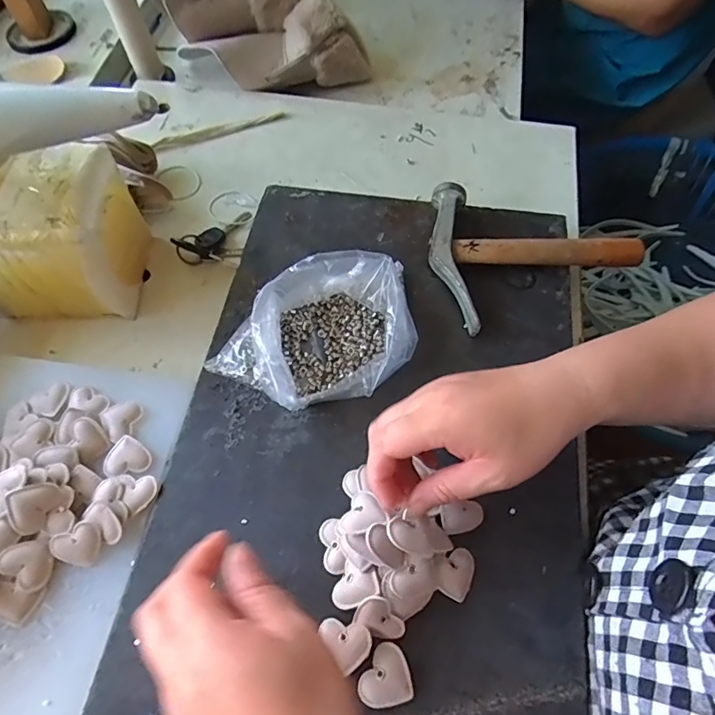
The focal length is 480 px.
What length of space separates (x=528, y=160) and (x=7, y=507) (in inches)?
21.90

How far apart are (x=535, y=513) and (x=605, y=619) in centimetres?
9.6

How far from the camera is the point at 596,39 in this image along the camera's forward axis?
2.162 feet

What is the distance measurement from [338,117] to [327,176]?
3.19 inches

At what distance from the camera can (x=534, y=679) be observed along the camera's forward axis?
294mm

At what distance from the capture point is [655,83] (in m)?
0.703

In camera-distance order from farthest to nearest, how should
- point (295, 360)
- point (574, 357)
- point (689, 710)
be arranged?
point (295, 360), point (574, 357), point (689, 710)

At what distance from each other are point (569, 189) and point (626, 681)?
1.420 feet

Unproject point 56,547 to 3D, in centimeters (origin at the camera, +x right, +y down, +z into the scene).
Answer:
(-20.3, 12.8, 32.5)

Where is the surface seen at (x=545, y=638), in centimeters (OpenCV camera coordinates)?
(11.8, 17.6, 30.2)

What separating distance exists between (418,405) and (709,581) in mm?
150

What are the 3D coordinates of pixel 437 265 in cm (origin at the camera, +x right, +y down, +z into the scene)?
(6.9, -7.9, 41.4)

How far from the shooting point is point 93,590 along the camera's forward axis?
32.4 centimetres

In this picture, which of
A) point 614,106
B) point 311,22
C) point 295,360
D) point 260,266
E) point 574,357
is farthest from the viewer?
point 614,106

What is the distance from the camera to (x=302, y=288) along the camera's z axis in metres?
0.389

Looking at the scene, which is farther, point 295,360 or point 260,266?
point 260,266

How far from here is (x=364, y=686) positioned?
29.1cm

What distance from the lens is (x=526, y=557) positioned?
0.324m

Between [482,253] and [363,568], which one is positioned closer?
[363,568]

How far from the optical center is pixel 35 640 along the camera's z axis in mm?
311

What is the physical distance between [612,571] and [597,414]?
0.273 feet

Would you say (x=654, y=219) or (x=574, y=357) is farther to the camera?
(x=654, y=219)

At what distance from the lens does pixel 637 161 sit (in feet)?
2.434
